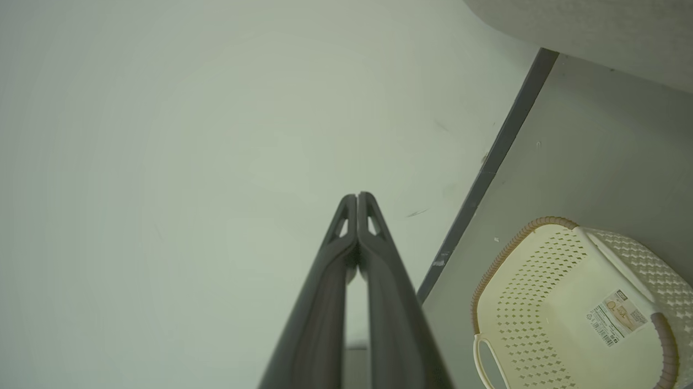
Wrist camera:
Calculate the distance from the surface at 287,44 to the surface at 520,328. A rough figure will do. about 64 cm
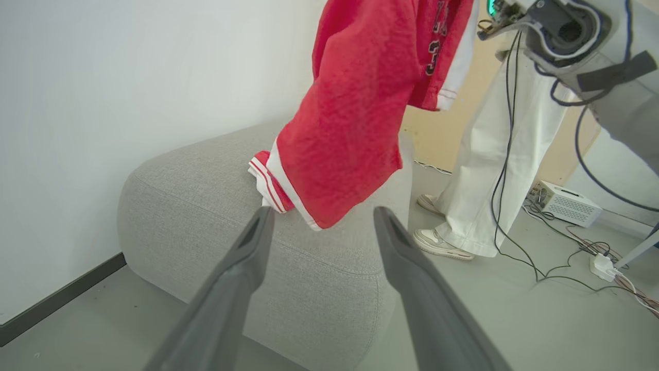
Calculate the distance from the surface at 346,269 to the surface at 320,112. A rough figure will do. about 24 cm
